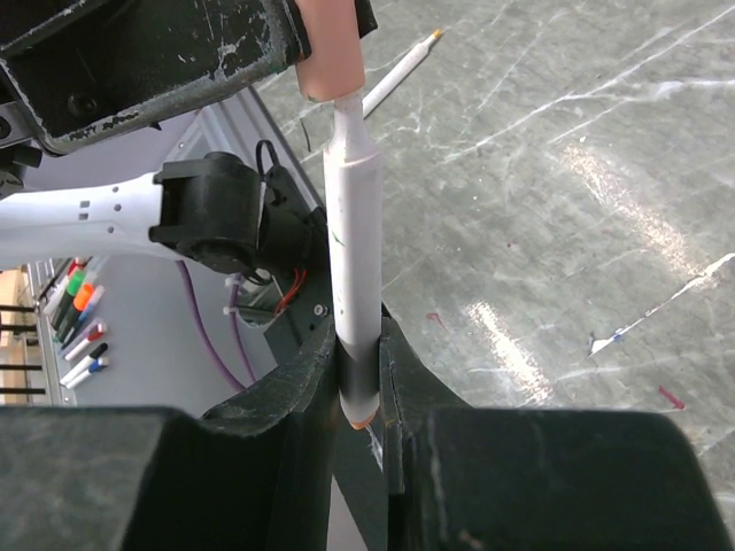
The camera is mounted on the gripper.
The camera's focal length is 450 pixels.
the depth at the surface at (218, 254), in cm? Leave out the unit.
35.1
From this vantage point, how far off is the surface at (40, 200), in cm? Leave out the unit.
35.8
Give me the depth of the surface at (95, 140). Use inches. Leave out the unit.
4.2
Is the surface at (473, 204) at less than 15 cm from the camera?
no
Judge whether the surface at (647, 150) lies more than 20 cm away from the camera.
yes
